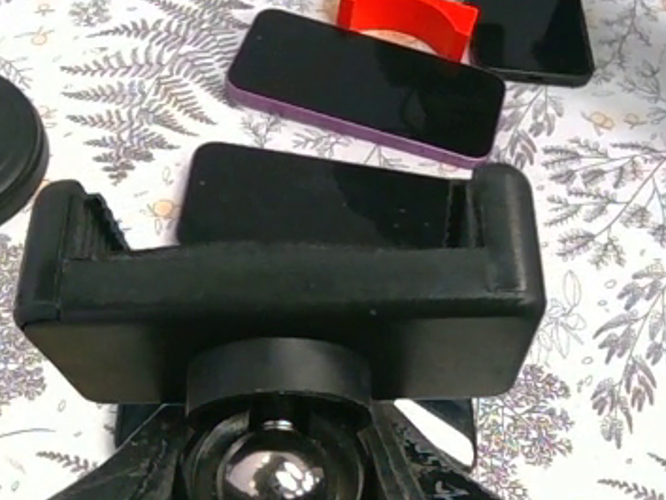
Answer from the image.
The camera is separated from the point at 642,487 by 33.6cm.
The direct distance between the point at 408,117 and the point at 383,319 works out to 34.3cm.
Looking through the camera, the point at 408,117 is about 43.9cm away.
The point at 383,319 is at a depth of 10.7cm.
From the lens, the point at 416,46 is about 48.7cm away.
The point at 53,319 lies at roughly 10.7cm from the camera.
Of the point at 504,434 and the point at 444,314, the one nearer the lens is the point at 444,314.
